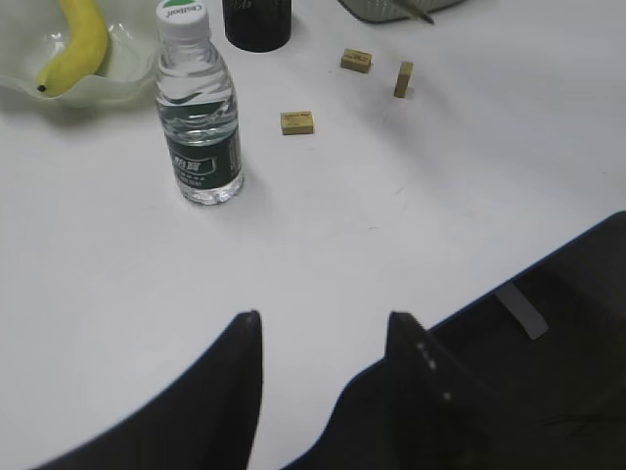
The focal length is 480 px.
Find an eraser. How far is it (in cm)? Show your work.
Position in the image: (295, 121)
Edges: (280, 124), (313, 122)
Span in pixels = √((313 − 280)² + (124 − 122)²) = 33 px
Physical span ≈ 3.2 cm
Distance = focal length × physical span / span in pixels = 480 × 3.2 / 33 = 46.5 cm
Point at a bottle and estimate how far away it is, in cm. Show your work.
Position in the image: (201, 117)
Edges: (156, 105), (236, 98)
Span in pixels = √((236 − 156)² + (105 − 98)²) = 80 px
Physical span ≈ 5.7 cm
Distance = focal length × physical span / span in pixels = 480 × 5.7 / 80 = 34.2 cm
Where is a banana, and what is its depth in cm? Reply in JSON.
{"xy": [79, 44], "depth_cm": 48.0}
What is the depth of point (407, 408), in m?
0.10
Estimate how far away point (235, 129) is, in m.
0.38
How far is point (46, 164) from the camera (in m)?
0.44
